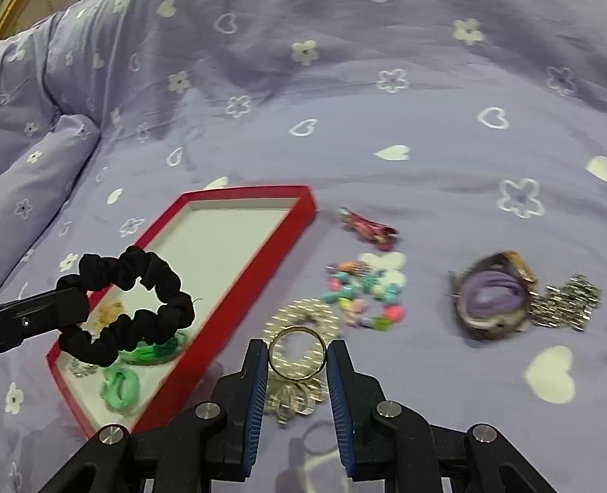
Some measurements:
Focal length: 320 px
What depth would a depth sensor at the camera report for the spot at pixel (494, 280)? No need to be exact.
roughly 18cm
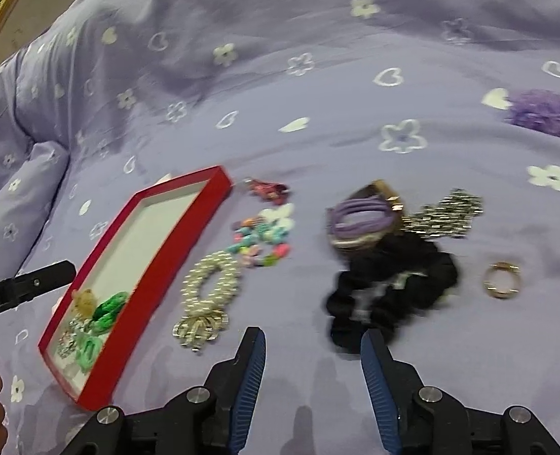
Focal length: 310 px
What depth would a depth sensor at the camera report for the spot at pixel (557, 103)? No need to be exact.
roughly 18cm
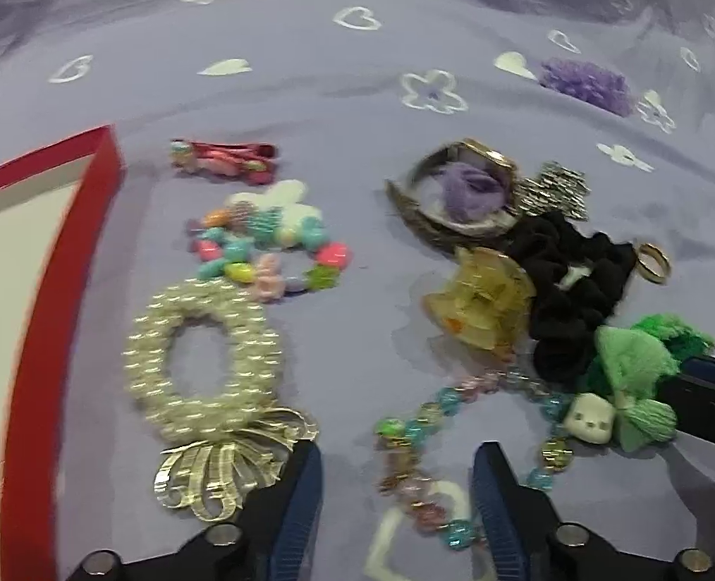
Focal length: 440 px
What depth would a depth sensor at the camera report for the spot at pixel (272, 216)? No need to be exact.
roughly 18cm
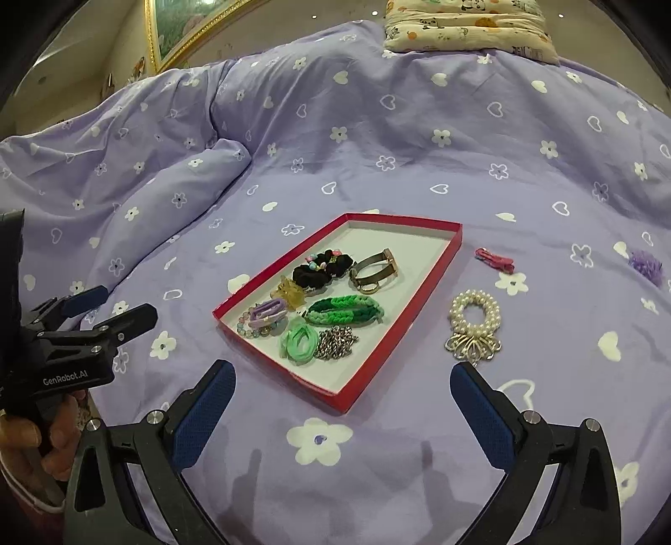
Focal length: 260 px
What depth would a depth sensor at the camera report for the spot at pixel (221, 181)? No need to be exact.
roughly 67cm
